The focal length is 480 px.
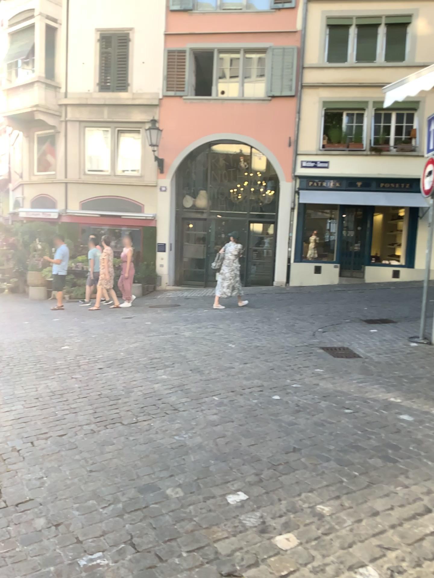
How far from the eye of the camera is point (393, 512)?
2.31m

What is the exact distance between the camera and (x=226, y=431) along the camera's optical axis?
134 inches

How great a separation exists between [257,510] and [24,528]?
1.11 m

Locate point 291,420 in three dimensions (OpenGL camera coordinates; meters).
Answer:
(0.58, -1.05, -3.64)

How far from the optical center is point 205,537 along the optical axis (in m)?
2.14

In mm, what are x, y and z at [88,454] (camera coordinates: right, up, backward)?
(-827, -1107, -3082)

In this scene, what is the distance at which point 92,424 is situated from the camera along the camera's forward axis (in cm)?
360

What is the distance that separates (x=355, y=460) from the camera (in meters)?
2.92

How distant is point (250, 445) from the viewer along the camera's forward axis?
3.17 meters

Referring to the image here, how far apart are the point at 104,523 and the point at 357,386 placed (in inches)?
116

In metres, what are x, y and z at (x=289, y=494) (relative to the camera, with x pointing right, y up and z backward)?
(0.38, -1.11, -2.50)

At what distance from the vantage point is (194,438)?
330 centimetres

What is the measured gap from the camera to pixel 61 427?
140 inches

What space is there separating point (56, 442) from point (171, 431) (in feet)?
2.61

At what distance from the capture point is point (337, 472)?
2766 mm
